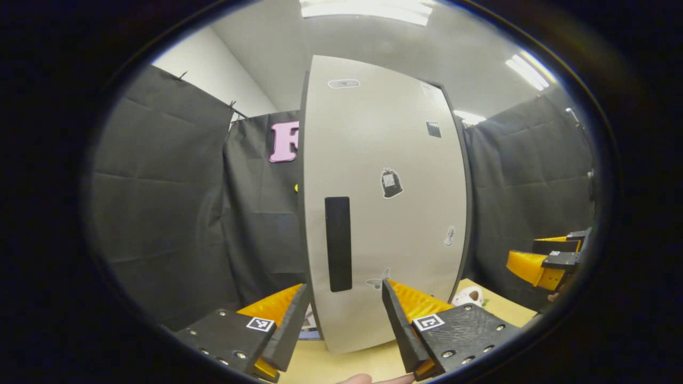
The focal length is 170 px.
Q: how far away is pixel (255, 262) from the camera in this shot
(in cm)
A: approx. 96.8 centimetres
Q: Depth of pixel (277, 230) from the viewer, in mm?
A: approx. 1011 millimetres
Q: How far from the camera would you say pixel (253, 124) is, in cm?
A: approx. 114.5 centimetres
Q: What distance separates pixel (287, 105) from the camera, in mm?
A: approx. 2859 millimetres
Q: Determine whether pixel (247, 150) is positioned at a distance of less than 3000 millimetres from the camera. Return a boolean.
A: true
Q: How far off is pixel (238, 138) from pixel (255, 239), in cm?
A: approx. 89.3 centimetres
